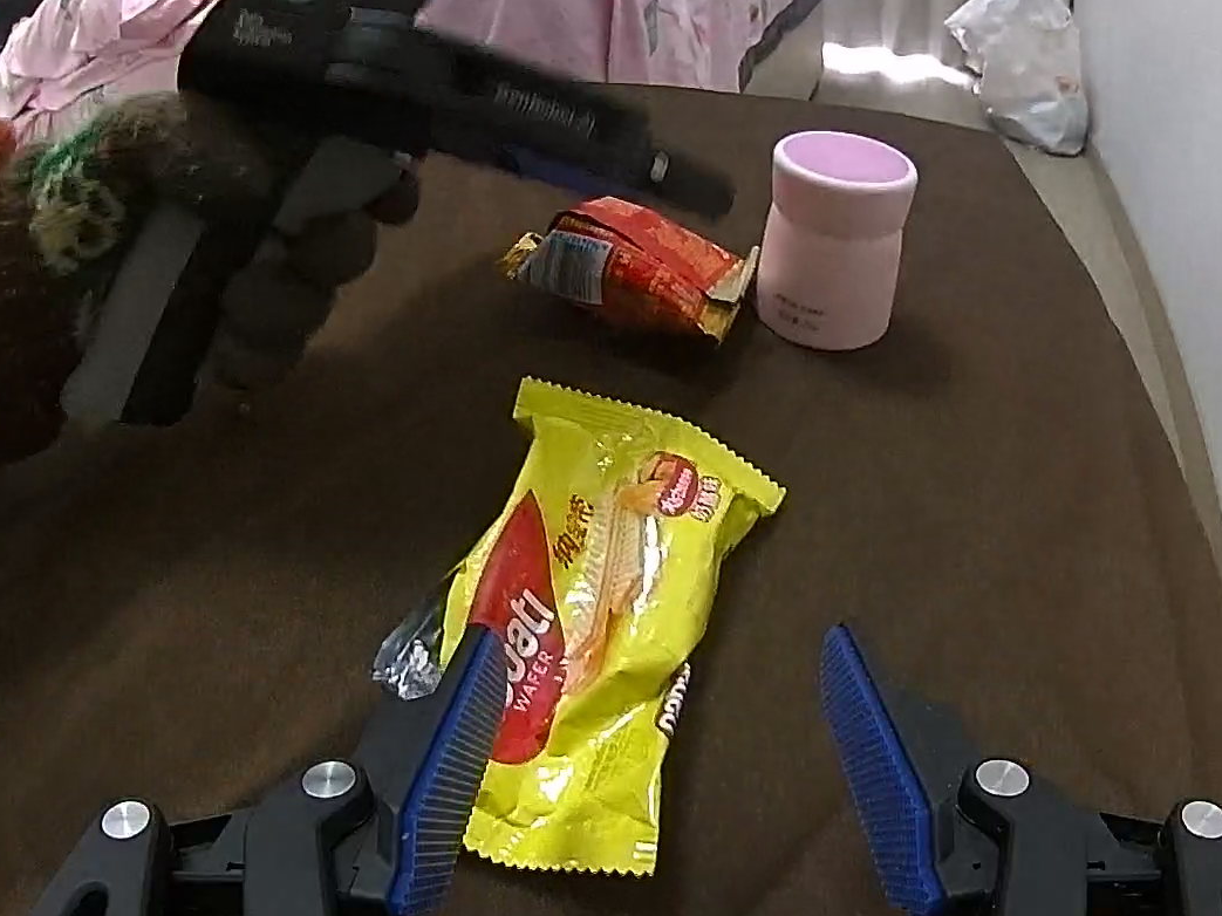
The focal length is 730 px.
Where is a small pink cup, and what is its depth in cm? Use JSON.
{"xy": [840, 191], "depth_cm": 21.5}
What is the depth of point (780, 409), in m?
0.233
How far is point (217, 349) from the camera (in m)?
0.189
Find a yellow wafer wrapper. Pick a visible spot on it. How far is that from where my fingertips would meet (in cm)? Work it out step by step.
Where the fingertips would meet: pixel (670, 659), depth ≈ 12.9 cm
Yellow wafer wrapper: pixel (593, 572), depth ≈ 18.0 cm
Ahead = object depth − fingertip depth = 18.0 − 12.9 = 5.1 cm
Right of the fingertips ≈ -1.9 cm
Down from the fingertips ≈ -0.8 cm
Straight-line distance = √(ahead² + right² + down²) = √(5.1² + (-1.9)² + (-0.8)²) = 5.5 cm
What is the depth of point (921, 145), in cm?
40.0
